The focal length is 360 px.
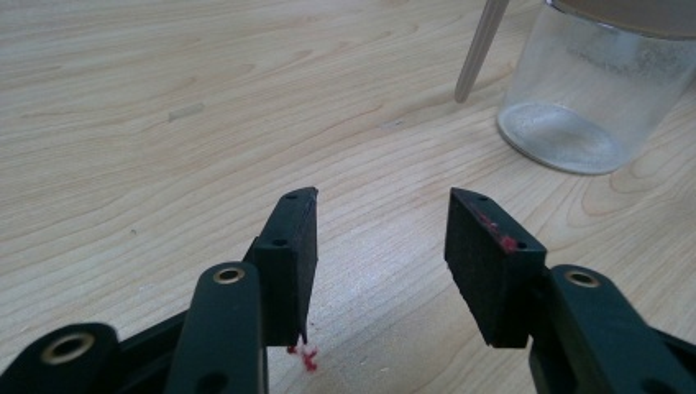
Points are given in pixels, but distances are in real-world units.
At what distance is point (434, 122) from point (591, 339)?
0.620 feet

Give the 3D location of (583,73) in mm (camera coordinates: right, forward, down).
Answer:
(111, 166, -59)

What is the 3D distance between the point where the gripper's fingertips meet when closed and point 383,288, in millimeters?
40

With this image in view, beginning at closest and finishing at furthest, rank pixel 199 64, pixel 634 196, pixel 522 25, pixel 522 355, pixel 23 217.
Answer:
pixel 522 355
pixel 23 217
pixel 634 196
pixel 199 64
pixel 522 25

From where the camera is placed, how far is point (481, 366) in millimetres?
122

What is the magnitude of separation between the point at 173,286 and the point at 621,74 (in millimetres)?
212

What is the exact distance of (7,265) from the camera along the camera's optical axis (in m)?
0.139

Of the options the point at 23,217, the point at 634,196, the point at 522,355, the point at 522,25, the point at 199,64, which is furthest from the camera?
the point at 522,25

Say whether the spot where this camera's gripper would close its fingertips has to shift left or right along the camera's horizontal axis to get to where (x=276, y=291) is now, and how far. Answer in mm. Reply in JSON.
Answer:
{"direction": "left", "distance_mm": 25}

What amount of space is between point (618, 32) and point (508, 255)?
0.462 feet

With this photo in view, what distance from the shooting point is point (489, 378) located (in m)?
0.120

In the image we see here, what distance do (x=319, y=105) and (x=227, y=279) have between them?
0.180m

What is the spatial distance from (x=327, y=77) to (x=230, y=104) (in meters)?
0.072

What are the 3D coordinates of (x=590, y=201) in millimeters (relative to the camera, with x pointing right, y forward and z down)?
(125, 183, 2)

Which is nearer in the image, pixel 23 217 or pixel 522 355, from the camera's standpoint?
pixel 522 355

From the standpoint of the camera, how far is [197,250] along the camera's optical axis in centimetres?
14.9

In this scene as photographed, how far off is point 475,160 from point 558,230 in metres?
0.057

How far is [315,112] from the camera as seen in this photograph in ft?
0.741

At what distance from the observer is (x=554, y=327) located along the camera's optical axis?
0.062 meters

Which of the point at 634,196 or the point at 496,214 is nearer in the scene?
the point at 496,214

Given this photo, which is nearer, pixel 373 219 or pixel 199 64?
pixel 373 219

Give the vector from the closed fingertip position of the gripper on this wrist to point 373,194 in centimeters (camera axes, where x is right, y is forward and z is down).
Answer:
(0.3, 6.4, -0.9)

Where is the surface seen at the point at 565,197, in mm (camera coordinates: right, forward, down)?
(112, 184, 0)

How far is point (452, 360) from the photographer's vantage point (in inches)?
4.86

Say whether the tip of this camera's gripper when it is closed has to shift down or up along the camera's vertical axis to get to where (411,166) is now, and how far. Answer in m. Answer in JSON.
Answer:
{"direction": "up", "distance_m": 0.024}

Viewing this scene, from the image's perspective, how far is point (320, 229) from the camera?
160mm

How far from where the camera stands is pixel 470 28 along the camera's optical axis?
1.118ft
